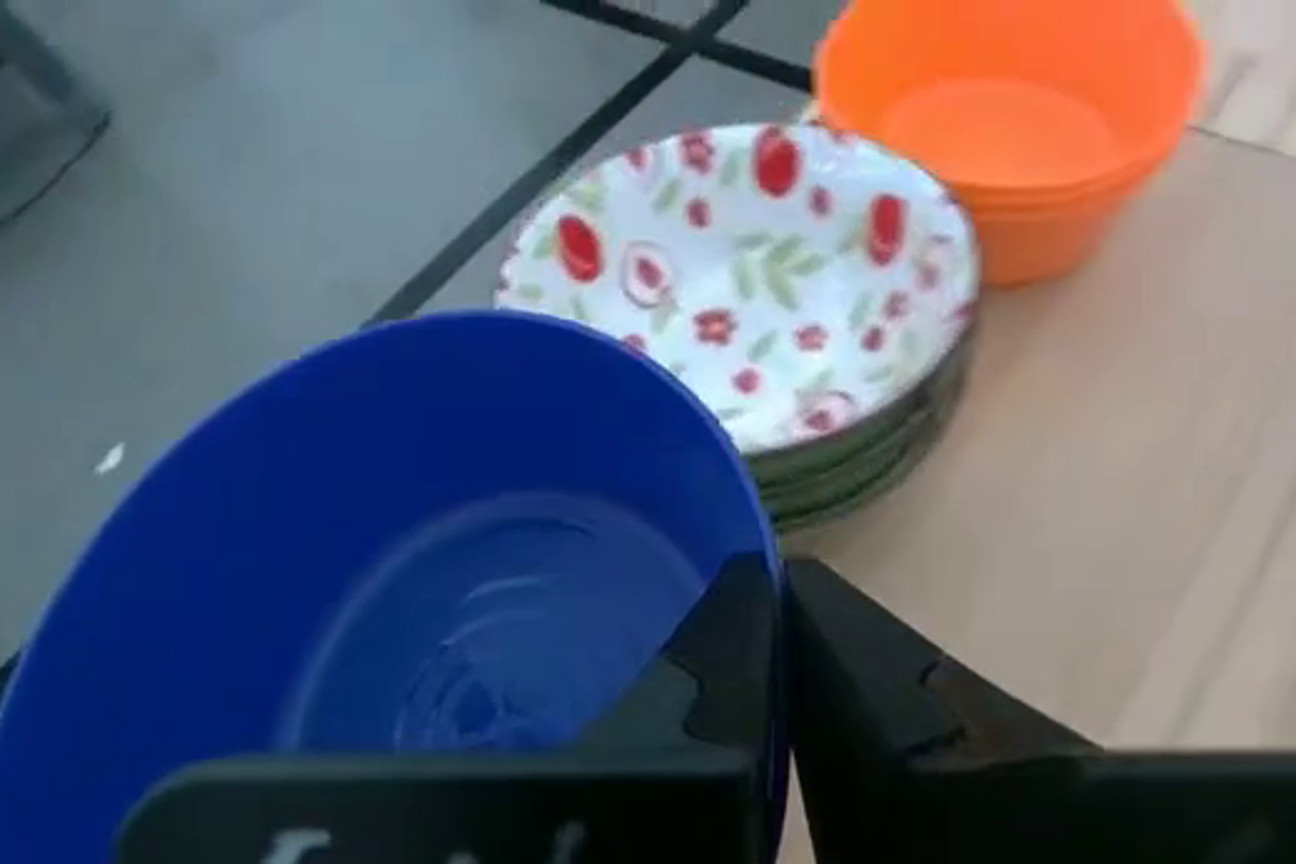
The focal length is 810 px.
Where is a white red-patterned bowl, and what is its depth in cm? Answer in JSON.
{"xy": [757, 248], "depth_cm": 22.8}
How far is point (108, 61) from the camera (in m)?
2.275
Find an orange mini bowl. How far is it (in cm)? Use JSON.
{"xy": [1030, 96], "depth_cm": 28.4}
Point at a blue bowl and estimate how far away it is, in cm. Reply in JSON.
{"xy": [395, 570], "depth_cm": 15.1}
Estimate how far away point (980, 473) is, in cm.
25.0
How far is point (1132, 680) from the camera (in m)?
0.215
